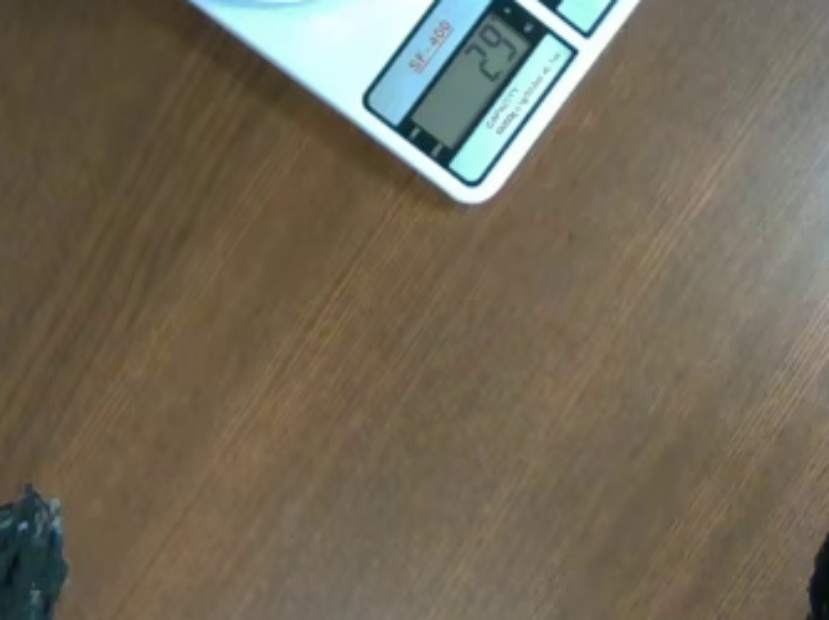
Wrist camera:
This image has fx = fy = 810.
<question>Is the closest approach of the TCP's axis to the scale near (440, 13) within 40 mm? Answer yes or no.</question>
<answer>Yes</answer>
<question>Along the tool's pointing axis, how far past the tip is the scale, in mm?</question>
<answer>249 mm</answer>
